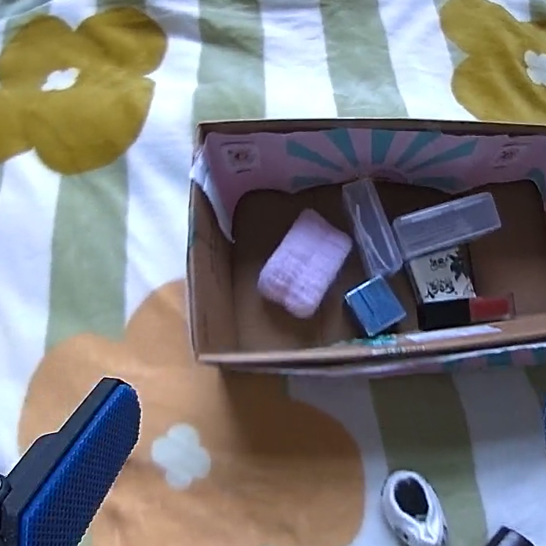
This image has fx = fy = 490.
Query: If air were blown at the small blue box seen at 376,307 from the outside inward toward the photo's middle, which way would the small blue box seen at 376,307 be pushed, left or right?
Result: Left.
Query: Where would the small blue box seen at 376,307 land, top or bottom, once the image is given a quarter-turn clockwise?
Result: Bottom.
